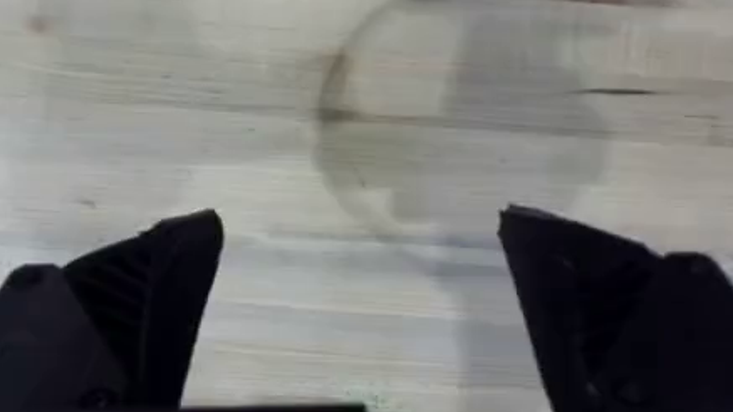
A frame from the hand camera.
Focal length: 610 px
the surface at 696,49 depth (from camera):
41.8 cm
sensor-to-surface at 405,66 distance:
42.2 cm
depth at the surface at 535,203:
44.7 cm
